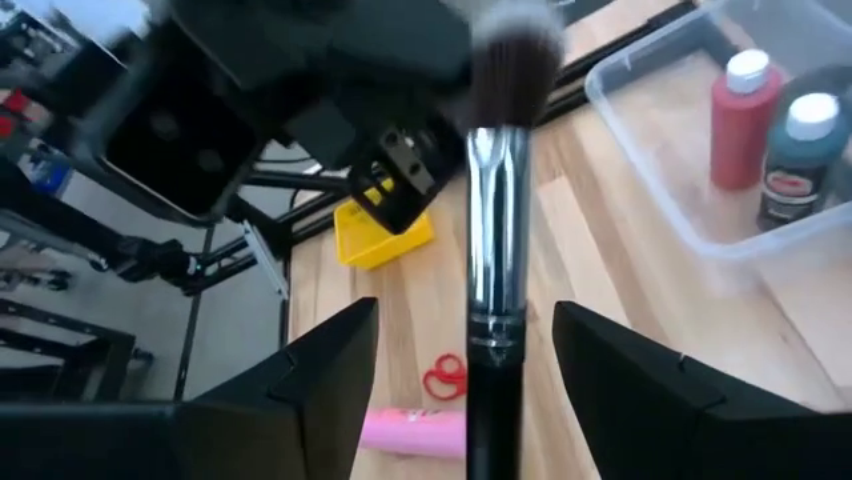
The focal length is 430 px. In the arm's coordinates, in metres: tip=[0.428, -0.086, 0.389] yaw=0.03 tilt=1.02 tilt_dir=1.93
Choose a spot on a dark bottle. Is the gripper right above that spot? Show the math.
Dark bottle: pixel (808, 138)
Spot straight below the gripper: (638, 470)
Offset right in the picture ~ 0.187 m
Offset up in the picture ~ 0.202 m
Picture right, in the arm's axes = (cos(yaw), sin(yaw)) = (cos(0.03), sin(0.03)) = (1.000, 0.030)
Picture up, in the arm's axes = (-sin(yaw), cos(yaw)) = (-0.030, 1.000)
Move = offset right * picture right + offset up * picture up = 0.187 * (1.000, 0.030) + 0.202 * (-0.030, 1.000) = (0.181, 0.208) m
New position = tip + move = (0.428, -0.086) + (0.181, 0.208) = (0.609, 0.122) m
Length of the move = sqrt(0.181**2 + 0.208**2) = 0.276 m
Lined up (within 0.02 m)? 0.276 >= 0.02, so no
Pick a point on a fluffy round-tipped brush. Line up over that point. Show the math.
Fluffy round-tipped brush: pixel (519, 51)
Spot straight below the gripper: (638, 470)
Offset right in the picture ~ 0.031 m (measured parallel to the ground, though from here the point appears left of the landing spot)
Offset up in the picture ~ 0.030 m
Picture right, in the arm's axes = (cos(yaw), sin(yaw)) = (cos(0.03), sin(0.03)) = (1.000, 0.030)
Picture up, in the arm's axes = (-sin(yaw), cos(yaw)) = (-0.030, 1.000)
Move = offset right * picture right + offset up * picture up = 0.031 * (1.000, 0.030) + 0.030 * (-0.030, 1.000) = (0.030, 0.031) m
New position = tip + move = (0.428, -0.086) + (0.030, 0.031) = (0.458, -0.055) m
Length of the move = sqrt(0.030**2 + 0.031**2) = 0.043 m
Already lined up (within 0.02 m)? 0.043 >= 0.02, so no
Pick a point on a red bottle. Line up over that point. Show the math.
Red bottle: pixel (747, 88)
Spot straight below the gripper: (638, 470)
Offset right in the picture ~ 0.171 m
Offset up in the picture ~ 0.269 m
Picture right, in the arm's axes = (cos(yaw), sin(yaw)) = (cos(0.03), sin(0.03)) = (1.000, 0.030)
Picture up, in the arm's axes = (-sin(yaw), cos(yaw)) = (-0.030, 1.000)
Move = offset right * picture right + offset up * picture up = 0.171 * (1.000, 0.030) + 0.269 * (-0.030, 1.000) = (0.163, 0.274) m
New position = tip + move = (0.428, -0.086) + (0.163, 0.274) = (0.591, 0.188) m
Length of the move = sqrt(0.163**2 + 0.274**2) = 0.319 m
Already lined up (within 0.02 m)? 0.319 >= 0.02, so no
